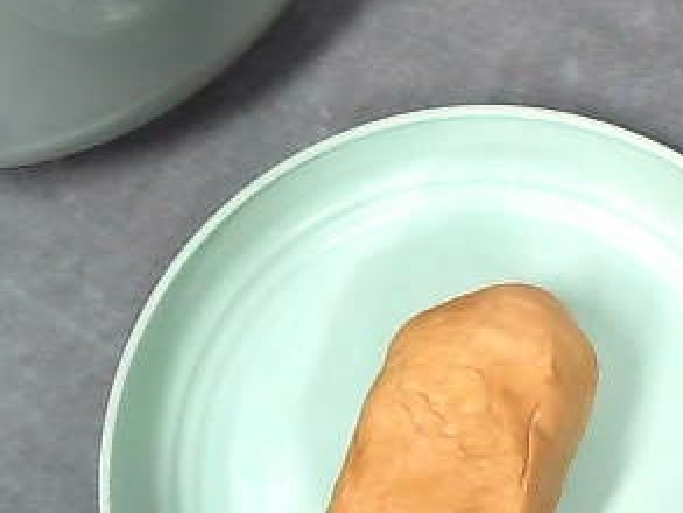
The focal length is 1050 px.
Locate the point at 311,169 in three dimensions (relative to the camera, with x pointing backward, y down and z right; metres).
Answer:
(-0.314, -0.026, -0.009)

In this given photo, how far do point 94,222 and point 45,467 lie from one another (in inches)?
3.25

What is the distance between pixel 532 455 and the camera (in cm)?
24.1

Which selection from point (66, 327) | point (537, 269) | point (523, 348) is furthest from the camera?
point (66, 327)

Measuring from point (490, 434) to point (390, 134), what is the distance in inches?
4.18

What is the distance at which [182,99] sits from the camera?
33.5cm

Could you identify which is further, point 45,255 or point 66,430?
point 45,255

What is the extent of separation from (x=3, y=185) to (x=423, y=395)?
186mm

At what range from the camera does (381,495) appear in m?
0.242

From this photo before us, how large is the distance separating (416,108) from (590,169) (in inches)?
2.54

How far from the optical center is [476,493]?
0.779 feet

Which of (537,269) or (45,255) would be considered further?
(45,255)

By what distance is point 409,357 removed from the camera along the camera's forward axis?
9.99 inches

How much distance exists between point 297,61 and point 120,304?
3.94 inches

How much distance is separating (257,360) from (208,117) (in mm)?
90

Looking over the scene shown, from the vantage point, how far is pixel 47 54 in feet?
0.936

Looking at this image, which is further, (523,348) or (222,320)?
(222,320)

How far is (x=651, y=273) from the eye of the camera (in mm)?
301

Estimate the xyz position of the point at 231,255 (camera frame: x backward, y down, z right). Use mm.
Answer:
(-315, 0, -33)

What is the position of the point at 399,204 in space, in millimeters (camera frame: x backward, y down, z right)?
(-320, -16, 17)

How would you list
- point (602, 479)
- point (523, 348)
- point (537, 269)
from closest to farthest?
point (523, 348), point (602, 479), point (537, 269)

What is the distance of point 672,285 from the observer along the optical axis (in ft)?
0.979

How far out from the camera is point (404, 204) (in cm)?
31.9
